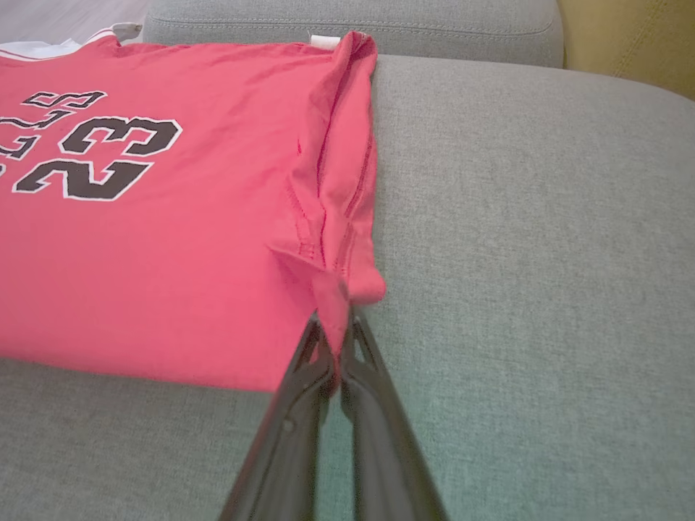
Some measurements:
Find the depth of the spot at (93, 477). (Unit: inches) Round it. 5 in.
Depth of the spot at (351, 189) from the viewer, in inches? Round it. 7 in.
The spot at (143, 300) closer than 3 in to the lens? No.
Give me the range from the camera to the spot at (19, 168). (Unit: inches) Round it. 8 in.
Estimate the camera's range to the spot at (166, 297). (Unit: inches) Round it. 6 in.
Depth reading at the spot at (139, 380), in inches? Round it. 6 in.
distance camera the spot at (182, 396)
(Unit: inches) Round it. 6 in.
